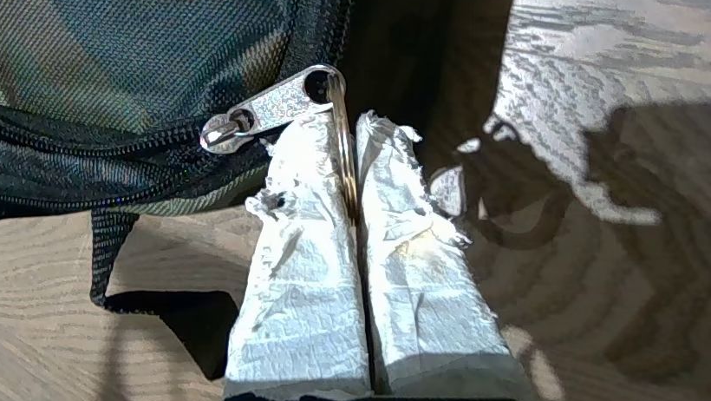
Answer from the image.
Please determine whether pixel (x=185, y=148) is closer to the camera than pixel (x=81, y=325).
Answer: yes
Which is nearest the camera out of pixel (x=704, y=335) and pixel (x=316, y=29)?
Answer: pixel (x=316, y=29)
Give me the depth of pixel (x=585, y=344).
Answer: approx. 10.9 inches
